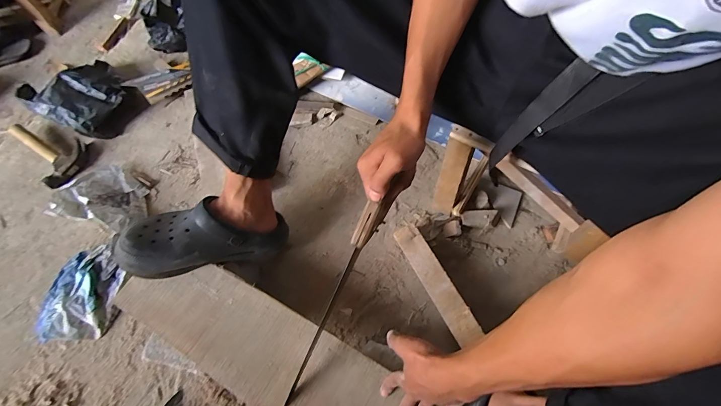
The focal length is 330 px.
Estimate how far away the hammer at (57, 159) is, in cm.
79.7
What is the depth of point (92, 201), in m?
0.719
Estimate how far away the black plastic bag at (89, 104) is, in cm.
83.8
